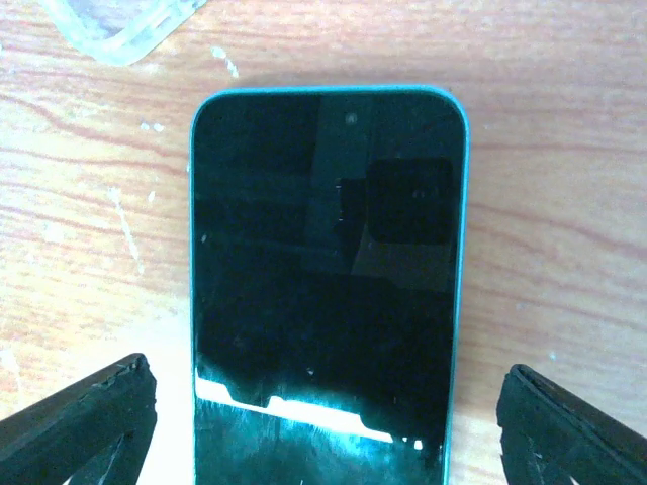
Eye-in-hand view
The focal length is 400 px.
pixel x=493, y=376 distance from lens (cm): 10.6
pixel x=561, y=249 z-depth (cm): 10.1
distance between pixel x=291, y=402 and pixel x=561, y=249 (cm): 8.2
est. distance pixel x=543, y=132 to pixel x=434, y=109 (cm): 3.0
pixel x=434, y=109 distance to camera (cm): 9.5
